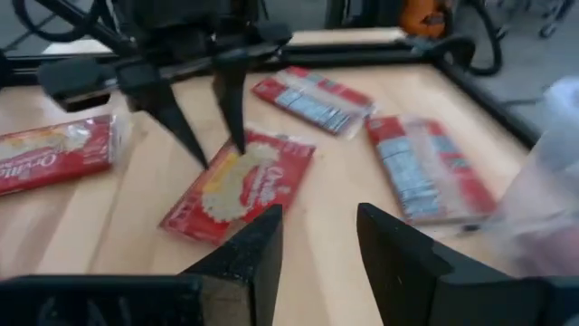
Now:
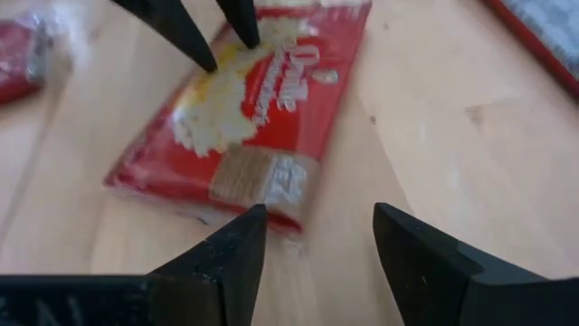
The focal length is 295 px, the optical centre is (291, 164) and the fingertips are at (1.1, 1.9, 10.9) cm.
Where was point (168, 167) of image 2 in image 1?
[198, 224]
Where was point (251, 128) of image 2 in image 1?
[244, 211]
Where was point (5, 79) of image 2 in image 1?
[98, 161]
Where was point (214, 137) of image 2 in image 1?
[224, 212]
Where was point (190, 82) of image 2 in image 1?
[208, 179]
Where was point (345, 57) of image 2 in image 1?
[296, 179]
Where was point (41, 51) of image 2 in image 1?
[115, 144]
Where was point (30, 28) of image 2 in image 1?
[109, 129]
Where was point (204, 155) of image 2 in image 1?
[218, 222]
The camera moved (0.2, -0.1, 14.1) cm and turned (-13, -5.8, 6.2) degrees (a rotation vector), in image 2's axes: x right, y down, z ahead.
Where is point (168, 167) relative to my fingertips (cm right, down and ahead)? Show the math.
In image 1: (198, 224)
Lens distortion: small
With the camera's turn undone = (198, 224) rotated by (13, 5.8, -6.2) degrees = (235, 163)
Parallax in x = 235 - 168 = 67 px
Pixels from centre = 235 - 291 = -56 px
Depth = (focal length * move right - pixels from centre * move ahead) / parallax = (295 * 0.2 - (-56) * 14.1) / 67 = (59 - (-789.6)) / 67 = 848.6 / 67 = 12.7 cm
Right of the camera = (x - centre x) * depth / focal length = (168 - 291) * 12.7 / 295 = -5.3 cm
Down from the camera = (y - centre y) * depth / focal length = (167 - 164) * 12.7 / 295 = 0.1 cm
From the fingertips = (right, down, depth) - fingertips = (-5.3, 0.1, 12.7) - (1.1, 1.9, 10.9) = (-6.4, -1.8, 1.8) cm
Between the fingers? no
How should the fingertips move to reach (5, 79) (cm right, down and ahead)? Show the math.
In image 1: (98, 161)
Lens distortion: small
With the camera's turn undone = (98, 161) rotated by (13, 5.8, -6.2) degrees = (132, 114)
Parallax in x = 132 - 5 = 127 px
Pixels from centre = 132 - 291 = -159 px
Depth = (focal length * move right - pixels from centre * move ahead) / parallax = (295 * 0.2 - (-159) * 14.1) / 127 = (59 - (-2241.9)) / 127 = 2300.9 / 127 = 18.1 cm
Right of the camera ~ -17.7 cm
Down from the camera ~ -5.3 cm
From the fingertips = (right, down, depth) - fingertips = (-17.7, -5.3, 18.1) - (1.1, 1.9, 10.9) = (-18.8, -7.2, 7.2) cm
Between the fingers? no
